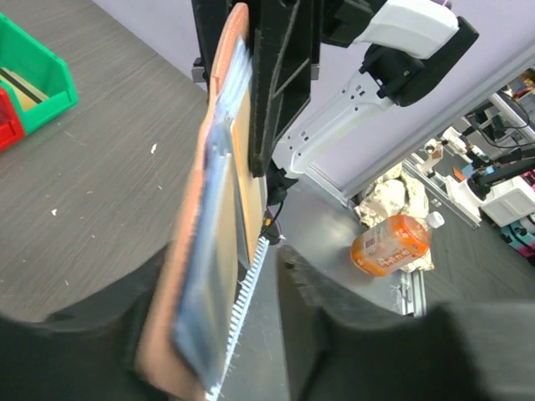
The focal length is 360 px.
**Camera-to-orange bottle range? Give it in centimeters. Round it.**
76 cm.

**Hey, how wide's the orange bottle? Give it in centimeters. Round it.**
10 cm.

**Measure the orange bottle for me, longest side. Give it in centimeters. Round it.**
20 cm.

